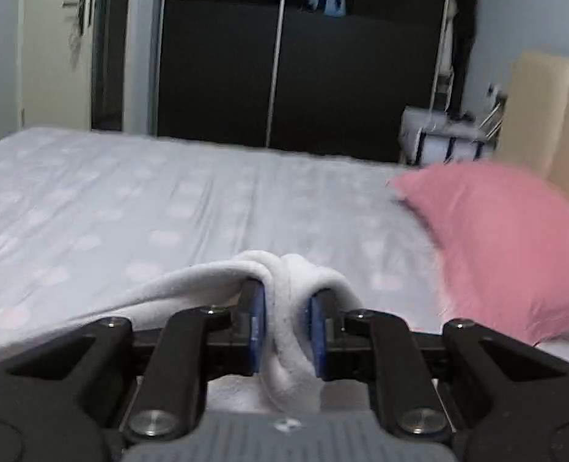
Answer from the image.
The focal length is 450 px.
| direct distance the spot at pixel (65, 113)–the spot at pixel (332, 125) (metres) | 1.55 |
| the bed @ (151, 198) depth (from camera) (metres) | 1.20 |
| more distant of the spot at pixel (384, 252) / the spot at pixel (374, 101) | spot at pixel (374, 101) |
